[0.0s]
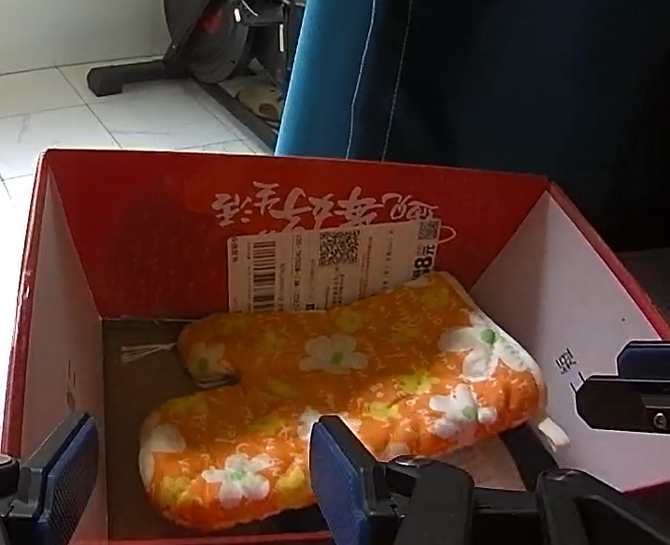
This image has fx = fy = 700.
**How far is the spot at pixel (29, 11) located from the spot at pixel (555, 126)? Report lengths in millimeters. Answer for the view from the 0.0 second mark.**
The Euclidean distance from the spot at pixel (29, 11) to the spot at pixel (555, 126) measures 1720 millimeters.

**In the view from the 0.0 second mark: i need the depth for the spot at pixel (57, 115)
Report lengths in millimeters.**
The distance between the camera and the spot at pixel (57, 115) comes out to 1679 millimeters.

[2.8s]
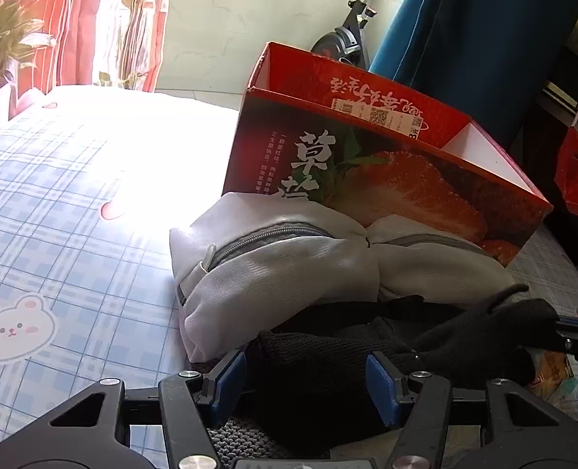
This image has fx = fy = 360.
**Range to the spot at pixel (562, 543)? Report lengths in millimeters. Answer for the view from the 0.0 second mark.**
The estimated depth of the spot at pixel (562, 543) from the camera is 81 millimeters.

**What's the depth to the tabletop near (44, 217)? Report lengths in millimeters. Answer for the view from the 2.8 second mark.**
The tabletop near (44, 217) sits 267 millimeters from the camera.

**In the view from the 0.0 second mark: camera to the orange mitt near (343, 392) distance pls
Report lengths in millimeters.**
Seen from the camera, the orange mitt near (343, 392) lies at a depth of 362 millimeters.

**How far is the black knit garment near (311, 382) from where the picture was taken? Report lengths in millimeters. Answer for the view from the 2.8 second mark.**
Relative to the camera, the black knit garment near (311, 382) sits at a depth of 154 millimeters.

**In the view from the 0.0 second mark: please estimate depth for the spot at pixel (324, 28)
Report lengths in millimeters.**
Seen from the camera, the spot at pixel (324, 28) lies at a depth of 518 millimeters.

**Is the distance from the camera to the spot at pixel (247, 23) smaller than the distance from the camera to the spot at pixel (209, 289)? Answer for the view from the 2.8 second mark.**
no

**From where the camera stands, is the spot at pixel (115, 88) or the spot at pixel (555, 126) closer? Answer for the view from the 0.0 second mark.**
Comparing the spot at pixel (115, 88) with the spot at pixel (555, 126), the nearer to the camera is the spot at pixel (555, 126).

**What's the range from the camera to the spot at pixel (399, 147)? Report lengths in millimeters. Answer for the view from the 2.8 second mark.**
Along the camera's viewing axis, the spot at pixel (399, 147) is 265 millimeters out.

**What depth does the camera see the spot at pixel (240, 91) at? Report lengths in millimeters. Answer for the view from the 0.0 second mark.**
The estimated depth of the spot at pixel (240, 91) from the camera is 1817 millimeters.

